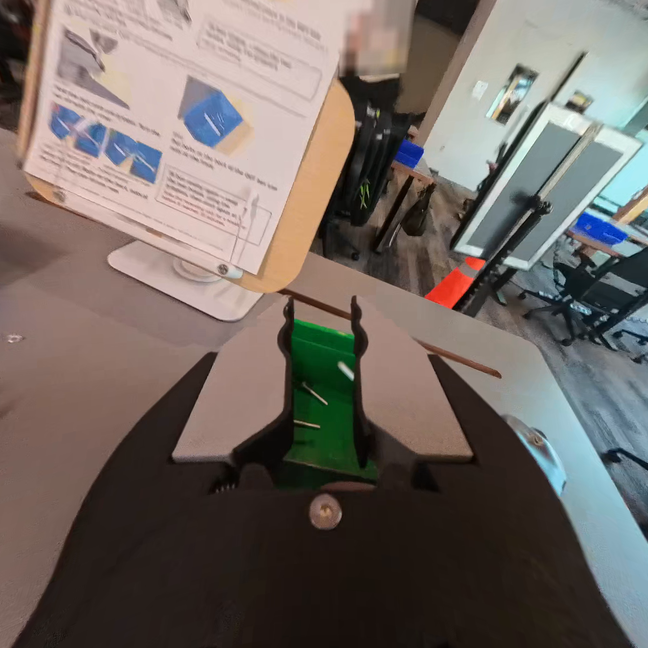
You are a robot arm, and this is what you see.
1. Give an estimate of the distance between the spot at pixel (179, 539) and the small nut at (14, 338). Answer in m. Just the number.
0.406
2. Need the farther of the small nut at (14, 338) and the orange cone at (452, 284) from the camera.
orange cone
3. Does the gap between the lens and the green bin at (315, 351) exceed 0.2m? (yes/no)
yes
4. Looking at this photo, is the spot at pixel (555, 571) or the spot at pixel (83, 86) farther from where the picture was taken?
spot at pixel (83, 86)
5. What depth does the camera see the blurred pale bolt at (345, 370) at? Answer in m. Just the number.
0.334
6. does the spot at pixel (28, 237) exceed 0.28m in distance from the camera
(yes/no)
yes
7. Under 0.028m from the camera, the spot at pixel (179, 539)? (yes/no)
no
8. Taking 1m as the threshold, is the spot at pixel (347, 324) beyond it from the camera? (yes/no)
no
